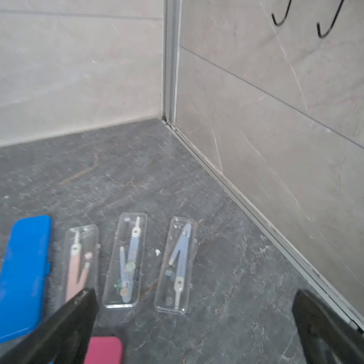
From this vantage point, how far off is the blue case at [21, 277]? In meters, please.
It's 0.257 m away.

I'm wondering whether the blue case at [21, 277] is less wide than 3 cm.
No.

